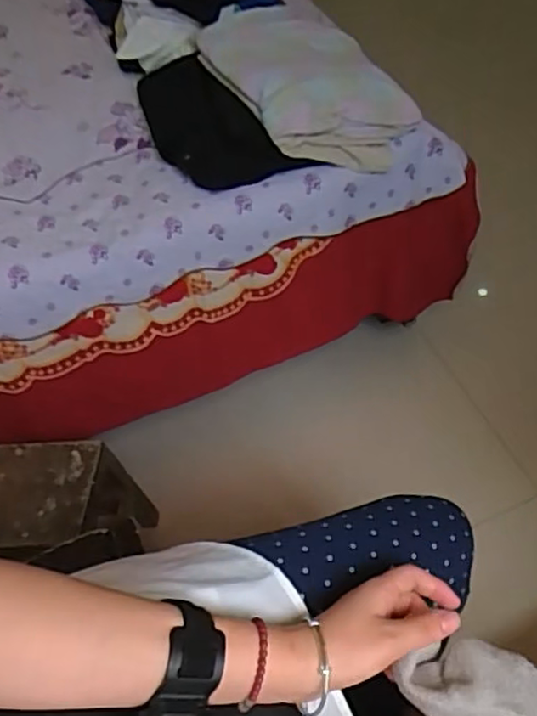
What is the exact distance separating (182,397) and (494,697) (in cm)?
87.6

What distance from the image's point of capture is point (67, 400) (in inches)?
44.26

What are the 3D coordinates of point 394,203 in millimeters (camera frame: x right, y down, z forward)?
(215, -261, 1085)

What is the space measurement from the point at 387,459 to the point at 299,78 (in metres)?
0.73

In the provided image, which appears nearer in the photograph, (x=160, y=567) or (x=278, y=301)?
(x=160, y=567)

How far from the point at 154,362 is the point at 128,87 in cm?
50.8

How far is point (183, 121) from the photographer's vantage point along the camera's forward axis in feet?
3.62

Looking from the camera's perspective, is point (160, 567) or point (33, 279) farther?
point (33, 279)

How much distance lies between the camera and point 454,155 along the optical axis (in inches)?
42.29

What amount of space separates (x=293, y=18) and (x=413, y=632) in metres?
1.07

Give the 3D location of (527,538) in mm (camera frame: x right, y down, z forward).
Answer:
(466, 326, 1099)

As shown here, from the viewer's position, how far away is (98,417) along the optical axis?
1.17 meters

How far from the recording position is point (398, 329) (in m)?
1.46

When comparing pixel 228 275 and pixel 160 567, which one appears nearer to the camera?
pixel 160 567

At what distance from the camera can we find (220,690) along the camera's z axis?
0.41m

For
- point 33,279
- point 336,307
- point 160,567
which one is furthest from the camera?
point 336,307

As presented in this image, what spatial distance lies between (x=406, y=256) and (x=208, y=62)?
18.24 inches

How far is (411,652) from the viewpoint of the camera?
442mm

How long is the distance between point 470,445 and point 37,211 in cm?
88.7

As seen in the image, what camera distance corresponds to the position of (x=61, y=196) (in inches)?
42.72

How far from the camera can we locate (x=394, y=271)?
1194mm

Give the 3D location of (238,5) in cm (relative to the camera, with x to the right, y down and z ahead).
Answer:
(-4.9, -62.8, 119.7)

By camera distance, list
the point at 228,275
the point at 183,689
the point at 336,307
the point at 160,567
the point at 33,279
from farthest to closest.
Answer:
the point at 336,307 > the point at 228,275 > the point at 33,279 > the point at 160,567 > the point at 183,689
